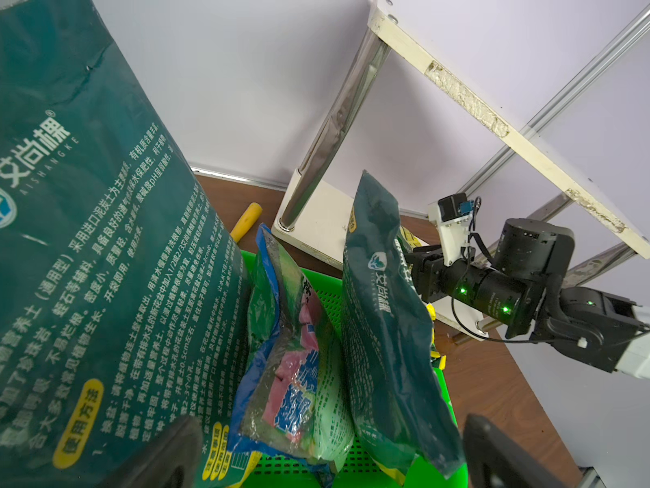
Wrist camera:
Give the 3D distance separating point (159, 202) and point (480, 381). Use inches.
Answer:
About 26.1 inches, straight-line.
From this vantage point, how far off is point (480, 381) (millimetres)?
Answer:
Its depth is about 570 millimetres.
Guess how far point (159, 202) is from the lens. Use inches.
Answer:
About 6.8 inches from the camera.
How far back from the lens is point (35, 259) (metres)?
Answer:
Looks like 0.107 metres.
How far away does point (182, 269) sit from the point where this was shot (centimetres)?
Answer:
The camera is 18.2 centimetres from point (182, 269).
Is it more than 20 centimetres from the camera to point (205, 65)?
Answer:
Yes.
